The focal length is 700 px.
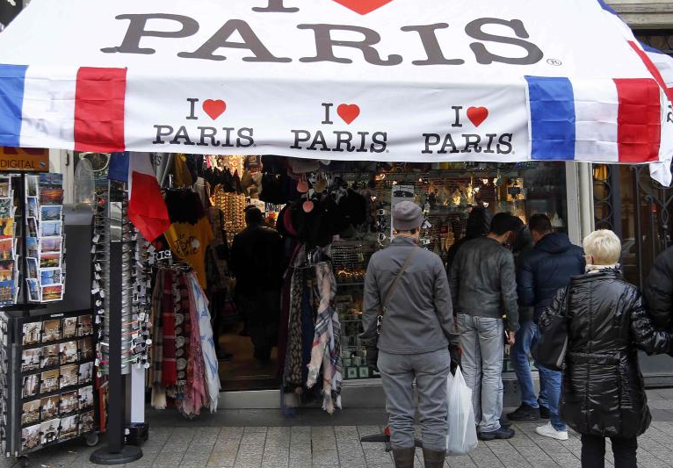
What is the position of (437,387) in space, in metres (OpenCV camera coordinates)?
(0.65, 0.98, 4.45)

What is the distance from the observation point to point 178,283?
20.8 feet

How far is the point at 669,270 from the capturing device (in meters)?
3.78

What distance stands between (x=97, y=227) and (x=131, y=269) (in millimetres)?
436

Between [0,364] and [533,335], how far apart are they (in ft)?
14.5

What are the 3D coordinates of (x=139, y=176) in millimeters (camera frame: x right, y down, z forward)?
(-1471, -433, 5284)

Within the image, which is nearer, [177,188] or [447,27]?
[447,27]

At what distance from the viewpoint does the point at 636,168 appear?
24.2 ft

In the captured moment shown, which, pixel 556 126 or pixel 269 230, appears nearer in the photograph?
pixel 556 126

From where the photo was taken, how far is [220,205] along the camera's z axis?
31.5 ft

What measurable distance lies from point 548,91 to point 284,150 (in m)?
1.82

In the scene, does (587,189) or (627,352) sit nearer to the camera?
(627,352)

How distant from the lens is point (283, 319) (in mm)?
6689

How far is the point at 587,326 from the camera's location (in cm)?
384

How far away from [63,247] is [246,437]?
2.15 metres

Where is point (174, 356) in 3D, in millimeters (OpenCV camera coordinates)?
(-1441, 1086, 6283)

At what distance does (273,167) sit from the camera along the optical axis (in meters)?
6.52

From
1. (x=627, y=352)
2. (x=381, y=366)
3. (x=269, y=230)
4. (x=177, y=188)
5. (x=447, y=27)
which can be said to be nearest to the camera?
(x=627, y=352)

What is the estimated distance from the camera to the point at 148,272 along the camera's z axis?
19.8 ft

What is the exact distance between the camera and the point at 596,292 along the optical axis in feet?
12.6

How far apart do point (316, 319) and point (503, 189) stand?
93.3 inches

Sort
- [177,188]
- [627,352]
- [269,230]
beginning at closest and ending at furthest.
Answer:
[627,352] → [177,188] → [269,230]

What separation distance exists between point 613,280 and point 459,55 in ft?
6.78
